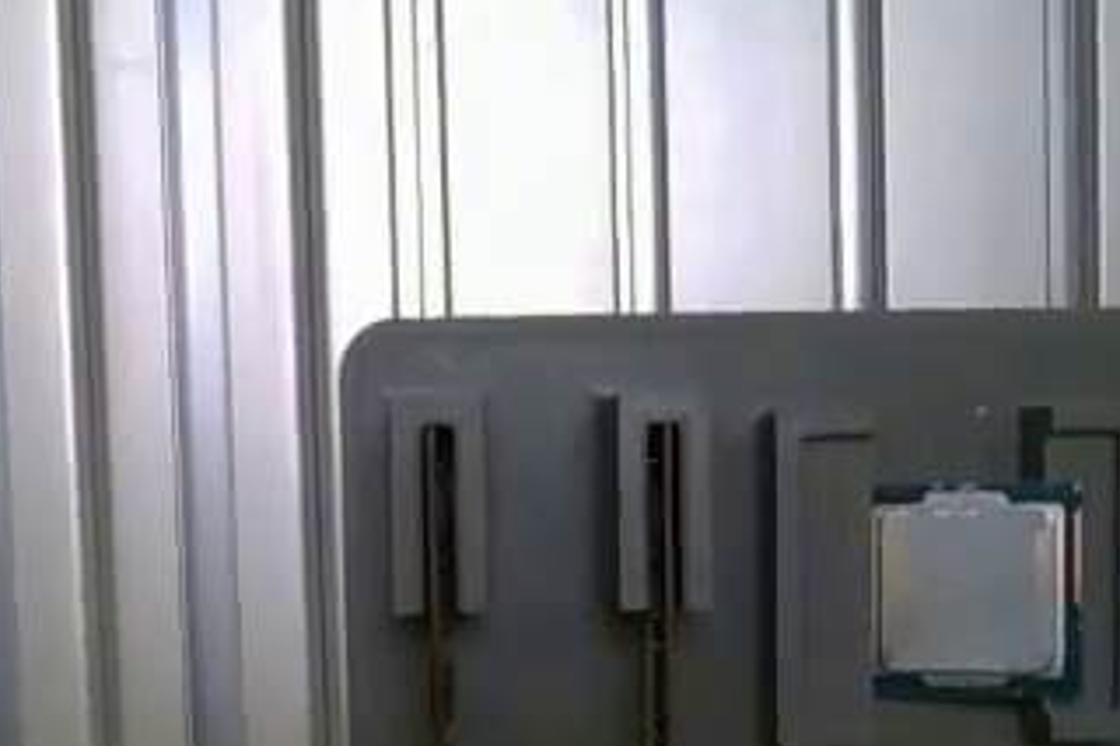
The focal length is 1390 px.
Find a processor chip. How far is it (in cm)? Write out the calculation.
Pixel: (971, 562)
Edges: (974, 488), (974, 695)
Size in the image = 695 - 488 = 207 px
True size ≈ 3.5 cm
Depth = focal length · true size / size in the image = 1390 · 3.5 / 207 = 23.5 cm
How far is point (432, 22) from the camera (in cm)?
24.4
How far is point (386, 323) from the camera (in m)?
0.24
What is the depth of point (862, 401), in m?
0.24
